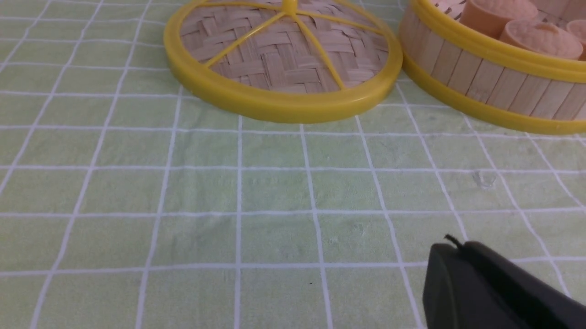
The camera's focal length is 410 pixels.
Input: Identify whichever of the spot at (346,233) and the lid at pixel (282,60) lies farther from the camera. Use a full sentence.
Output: As for the spot at (346,233) and the lid at pixel (282,60), the farther away is the lid at pixel (282,60).
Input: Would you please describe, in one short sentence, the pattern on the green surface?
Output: It has a grid of pale lines dividing it into squares.
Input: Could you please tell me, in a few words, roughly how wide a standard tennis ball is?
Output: About 6.7 centimetres
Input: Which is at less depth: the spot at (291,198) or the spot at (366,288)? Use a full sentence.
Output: Between the spot at (291,198) and the spot at (366,288), the one that comes first in depth is the spot at (366,288).
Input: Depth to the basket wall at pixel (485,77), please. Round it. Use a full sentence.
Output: In camera coordinates, the basket wall at pixel (485,77) has a depth of 12 inches.
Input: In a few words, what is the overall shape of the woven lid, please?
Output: Round and flat, like a disc
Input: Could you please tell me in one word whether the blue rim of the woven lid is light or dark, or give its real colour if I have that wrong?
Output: Yellow
